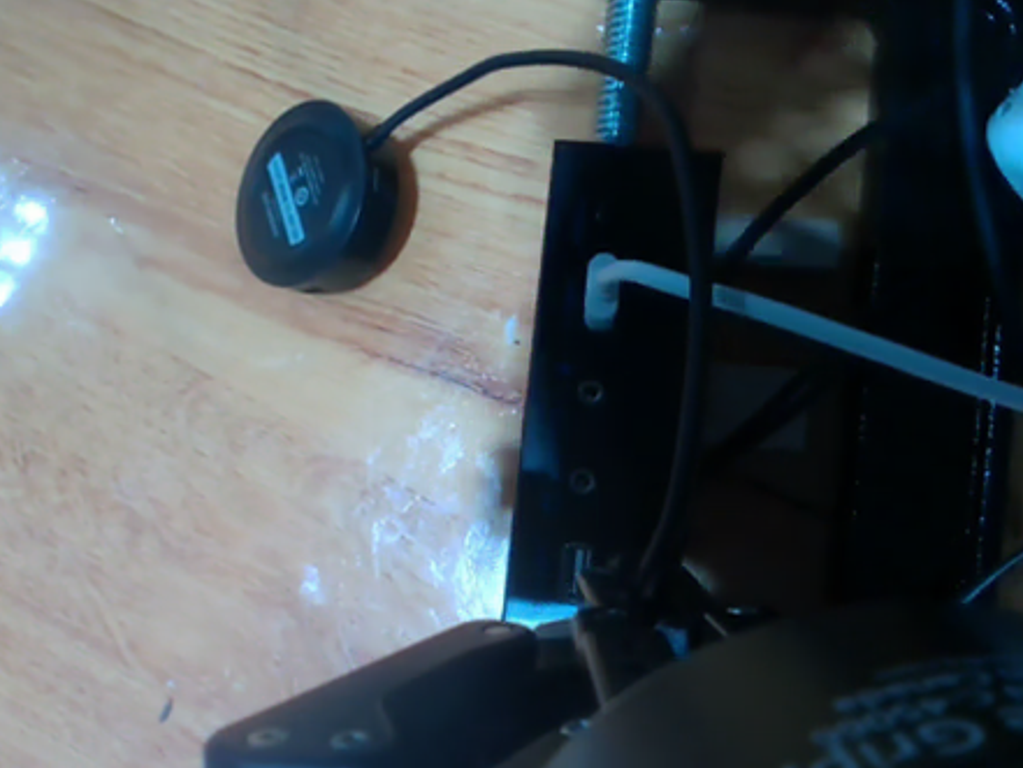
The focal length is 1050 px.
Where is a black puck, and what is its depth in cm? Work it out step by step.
Pixel: (316, 200)
Opposite edges: (320, 100), (320, 291)
Apparent size = 291 − 100 = 191 px
True size ≈ 5.9 cm
Depth = focal length × true size / apparent size = 1050 × 5.9 / 191 = 32.4 cm
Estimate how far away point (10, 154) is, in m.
0.376
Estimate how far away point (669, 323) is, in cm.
25.7
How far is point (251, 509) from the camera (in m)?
0.354
